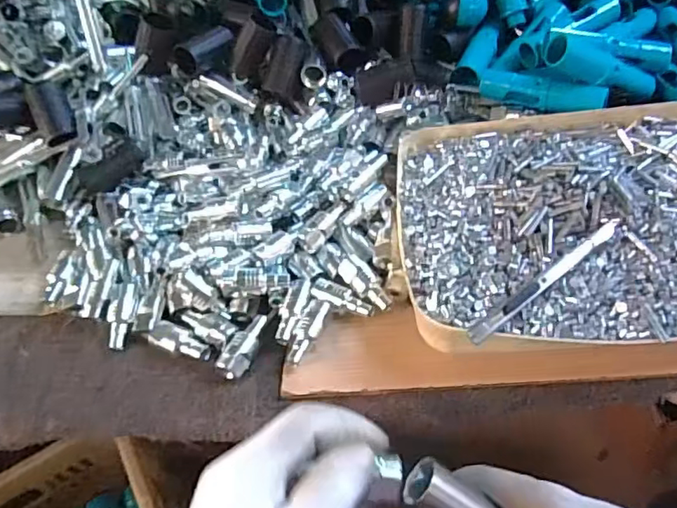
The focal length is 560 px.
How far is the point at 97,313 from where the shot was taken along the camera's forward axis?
497 millimetres

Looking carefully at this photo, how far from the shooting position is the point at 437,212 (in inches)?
17.47

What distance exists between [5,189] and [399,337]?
45.1 centimetres

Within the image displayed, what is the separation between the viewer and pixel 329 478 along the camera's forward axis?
0.872 feet

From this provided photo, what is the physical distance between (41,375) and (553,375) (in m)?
0.40

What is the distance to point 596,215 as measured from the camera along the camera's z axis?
39.5 cm

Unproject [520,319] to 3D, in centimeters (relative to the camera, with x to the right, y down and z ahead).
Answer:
(12.4, 4.4, 36.8)

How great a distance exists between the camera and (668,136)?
0.46m

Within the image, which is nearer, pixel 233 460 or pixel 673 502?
pixel 233 460

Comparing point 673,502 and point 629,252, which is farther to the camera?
point 673,502

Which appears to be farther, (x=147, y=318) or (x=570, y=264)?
(x=147, y=318)

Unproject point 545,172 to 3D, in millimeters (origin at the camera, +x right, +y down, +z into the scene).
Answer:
(168, -66, 431)

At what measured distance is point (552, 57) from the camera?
0.47 metres

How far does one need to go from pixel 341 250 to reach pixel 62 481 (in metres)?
0.57

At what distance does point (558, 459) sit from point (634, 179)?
70.0cm

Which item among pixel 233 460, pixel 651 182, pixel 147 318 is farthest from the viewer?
pixel 147 318

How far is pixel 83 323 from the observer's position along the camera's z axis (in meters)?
0.51

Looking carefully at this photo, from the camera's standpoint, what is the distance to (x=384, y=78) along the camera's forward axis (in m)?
0.55

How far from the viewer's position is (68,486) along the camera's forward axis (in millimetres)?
821

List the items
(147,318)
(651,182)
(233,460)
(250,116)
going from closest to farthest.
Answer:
(233,460), (651,182), (147,318), (250,116)

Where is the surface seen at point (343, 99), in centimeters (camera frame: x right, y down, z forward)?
(0.8, -16.3, 58.5)

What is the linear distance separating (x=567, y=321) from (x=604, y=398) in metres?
0.67

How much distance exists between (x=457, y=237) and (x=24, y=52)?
539 mm
